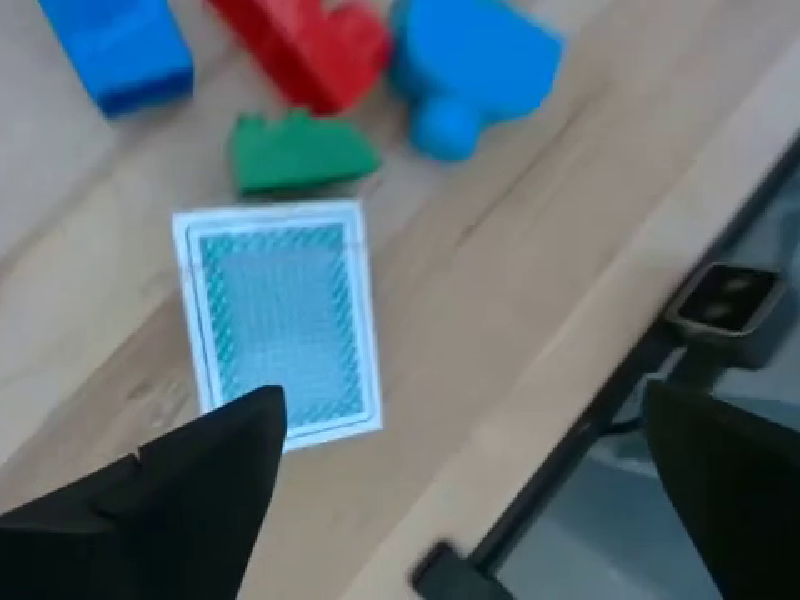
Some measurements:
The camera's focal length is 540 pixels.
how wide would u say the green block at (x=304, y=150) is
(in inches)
Looks like 1.0 in.

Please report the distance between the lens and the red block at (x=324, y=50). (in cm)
17.4 cm or so.

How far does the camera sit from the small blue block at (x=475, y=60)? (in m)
Estimated at 0.194 m.

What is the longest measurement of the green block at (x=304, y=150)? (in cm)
Roughly 4.4 cm at its longest.

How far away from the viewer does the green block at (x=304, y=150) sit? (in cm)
Close to 17.5 cm.

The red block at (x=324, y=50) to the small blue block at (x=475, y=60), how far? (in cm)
roughly 5.6 cm

